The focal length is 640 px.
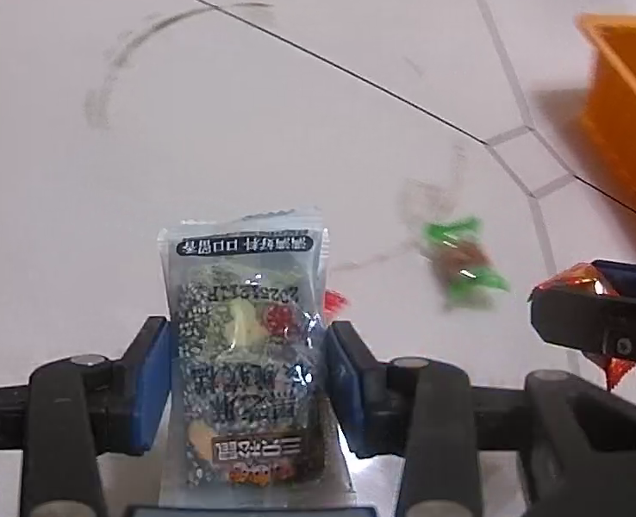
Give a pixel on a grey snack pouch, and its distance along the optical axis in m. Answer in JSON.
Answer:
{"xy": [243, 322], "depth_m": 0.152}

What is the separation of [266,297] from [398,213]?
196mm

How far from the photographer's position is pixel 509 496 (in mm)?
264

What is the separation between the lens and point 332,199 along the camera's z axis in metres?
0.335

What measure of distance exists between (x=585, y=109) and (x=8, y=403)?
16.58 inches

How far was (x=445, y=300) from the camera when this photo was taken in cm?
31.5

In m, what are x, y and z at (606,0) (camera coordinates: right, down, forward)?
(0.289, -0.241, 0.548)

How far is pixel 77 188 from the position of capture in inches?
11.93

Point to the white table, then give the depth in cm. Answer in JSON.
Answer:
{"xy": [269, 64], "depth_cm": 38.3}

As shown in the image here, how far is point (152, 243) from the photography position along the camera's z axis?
0.297 meters

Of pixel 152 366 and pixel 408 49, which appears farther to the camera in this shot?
pixel 408 49

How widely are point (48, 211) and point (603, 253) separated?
30.9cm

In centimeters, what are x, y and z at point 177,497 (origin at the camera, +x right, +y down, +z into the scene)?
(-3.2, 5.8, 14.4)

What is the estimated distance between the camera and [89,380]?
10.5 centimetres

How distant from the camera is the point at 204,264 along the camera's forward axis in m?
0.157

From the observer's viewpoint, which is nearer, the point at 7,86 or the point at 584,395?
the point at 584,395

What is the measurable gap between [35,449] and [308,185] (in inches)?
10.65

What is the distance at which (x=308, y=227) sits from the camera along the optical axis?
162 mm

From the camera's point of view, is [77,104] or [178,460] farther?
[77,104]
